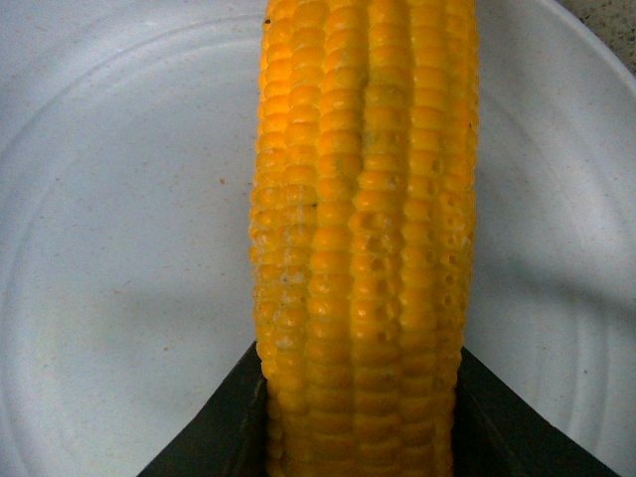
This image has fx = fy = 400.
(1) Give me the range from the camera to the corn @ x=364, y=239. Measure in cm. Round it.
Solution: 7 cm.
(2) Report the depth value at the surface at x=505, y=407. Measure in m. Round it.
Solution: 0.07 m.
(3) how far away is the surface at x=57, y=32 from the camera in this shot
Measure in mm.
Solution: 105 mm.
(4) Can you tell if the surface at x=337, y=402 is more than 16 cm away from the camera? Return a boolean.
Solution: False
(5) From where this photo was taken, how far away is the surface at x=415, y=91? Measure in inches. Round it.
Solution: 3 in.
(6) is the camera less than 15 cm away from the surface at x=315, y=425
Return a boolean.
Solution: True
